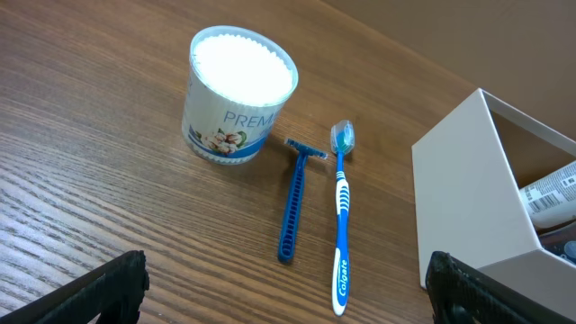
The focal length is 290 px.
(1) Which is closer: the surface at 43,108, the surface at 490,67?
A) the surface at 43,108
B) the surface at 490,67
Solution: A
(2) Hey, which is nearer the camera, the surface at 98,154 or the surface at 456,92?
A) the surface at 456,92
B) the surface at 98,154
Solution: B
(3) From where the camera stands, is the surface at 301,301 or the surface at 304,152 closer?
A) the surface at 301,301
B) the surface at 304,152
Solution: A
